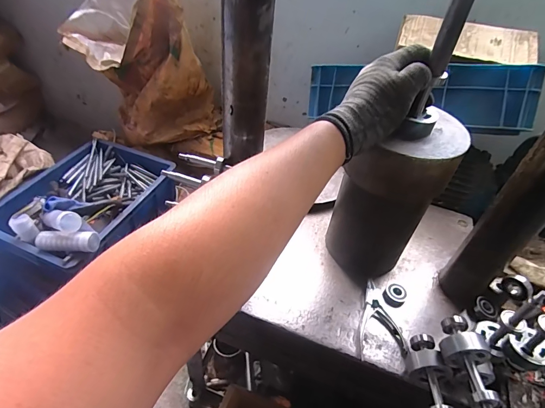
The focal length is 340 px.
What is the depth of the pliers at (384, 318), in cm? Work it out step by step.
Edge pixels: (369, 280), (404, 357)
True size parallel to the image plane ≈ 12.6 cm
Size in the image = sqrt((404 - 369)^2 + (357 - 280)^2) = 85 px
Depth = focal length * true size / size in the image = 340 * 12.6 / 85 = 50.4 cm
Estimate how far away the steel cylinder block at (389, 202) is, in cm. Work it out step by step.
Edge pixels: (441, 109), (339, 266)
True size parallel to the image plane ≈ 27.6 cm
Size in the image = sqrt((441 - 339)^2 + (266 - 109)^2) = 187 px
Depth = focal length * true size / size in the image = 340 * 27.6 / 187 = 50.2 cm
